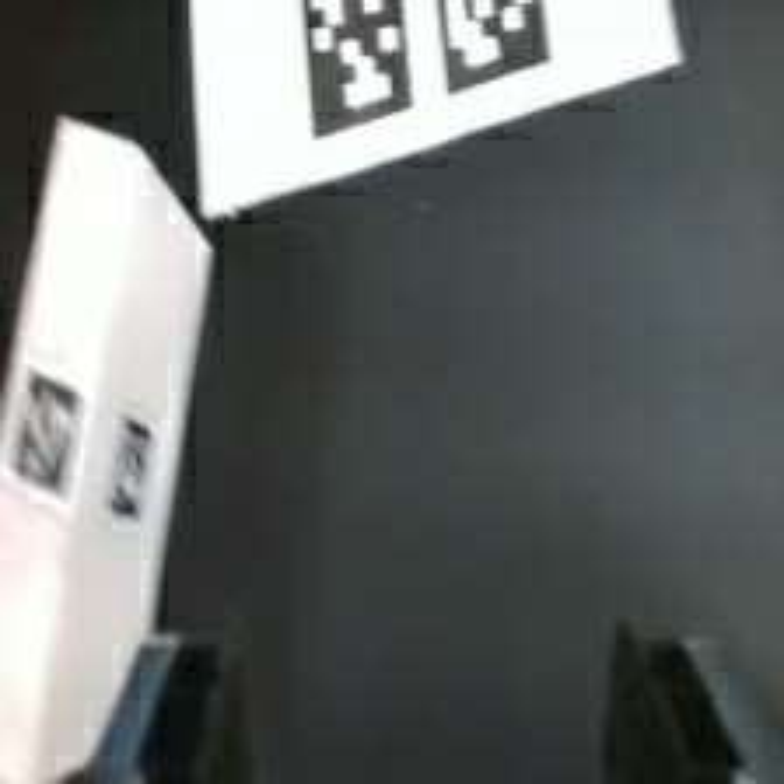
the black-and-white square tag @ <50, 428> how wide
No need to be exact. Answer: Around 2 cm.
